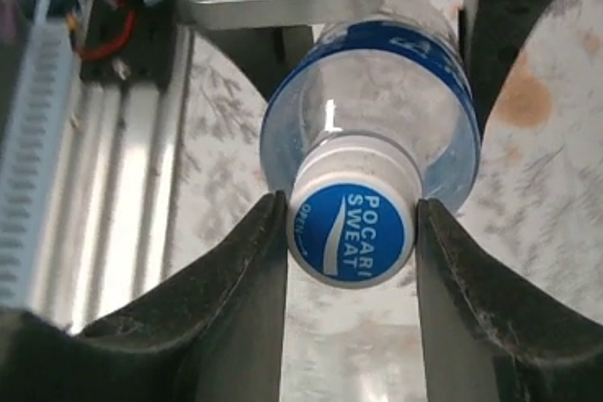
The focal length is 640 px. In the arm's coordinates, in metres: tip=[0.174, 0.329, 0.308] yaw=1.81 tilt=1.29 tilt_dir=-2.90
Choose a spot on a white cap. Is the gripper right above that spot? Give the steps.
White cap: at (357, 183)
Going straight down, the gripper lands at: (355, 210)
Gap right in the picture ≈ 0.000 m
Gap up in the picture ≈ 0.002 m
Picture right, in the arm's axes = (cos(yaw), sin(yaw)) = (cos(1.81), sin(1.81)) = (-0.237, 0.972)
Picture up, in the arm's axes = (-sin(yaw), cos(yaw)) = (-0.972, -0.237)
Move = gap right × picture right + gap up × picture up = 0.000 × (-0.237, 0.972) + 0.002 × (-0.972, -0.237) = (-0.002, 0.000) m
Goal = tip + move = (0.174, 0.329) + (-0.002, 0.000) = (0.172, 0.329) m
Length of the move = √((-0.002)² + 0.000²) = 0.002 m
Lined up (within 0.02 m)? 0.002 < 0.02, so yes
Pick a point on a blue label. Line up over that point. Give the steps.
Blue label: at (350, 236)
Going straight down, the gripper lands at: (355, 210)
Gap right in the picture ≈ 0.000 m
Gap up in the picture ≈ -0.014 m
Picture right, in the arm's axes = (cos(yaw), sin(yaw)) = (cos(1.81), sin(1.81)) = (-0.237, 0.972)
Picture up, in the arm's axes = (-sin(yaw), cos(yaw)) = (-0.972, -0.237)
Move = gap right × picture right + gap up × picture up = 0.000 × (-0.237, 0.972) + (-0.014) × (-0.972, -0.237) = (0.014, 0.003) m
Goal = tip + move = (0.174, 0.329) + (0.014, 0.003) = (0.188, 0.332) m
Length of the move = √(0.014² + 0.003²) = 0.014 m
Lined up to begin with (within 0.02 m)? 0.014 < 0.02, so yes
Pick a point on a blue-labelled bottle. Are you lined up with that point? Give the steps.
Blue-labelled bottle: at (368, 129)
Going straight down, the gripper lands at: (355, 210)
Gap right in the picture ≈ 0.003 m
Gap up in the picture ≈ 0.022 m
Picture right, in the arm's axes = (cos(yaw), sin(yaw)) = (cos(1.81), sin(1.81)) = (-0.237, 0.972)
Picture up, in the arm's axes = (-sin(yaw), cos(yaw)) = (-0.972, -0.237)
Move = gap right × picture right + gap up × picture up = 0.003 × (-0.237, 0.972) + 0.022 × (-0.972, -0.237) = (-0.022, -0.002) m
Goal = tip + move = (0.174, 0.329) + (-0.022, -0.002) = (0.152, 0.327) m
Length of the move = √((-0.022)² + (-0.002)²) = 0.022 m
Lined up (within 0.02 m)? 0.022 ≥ 0.02, so no
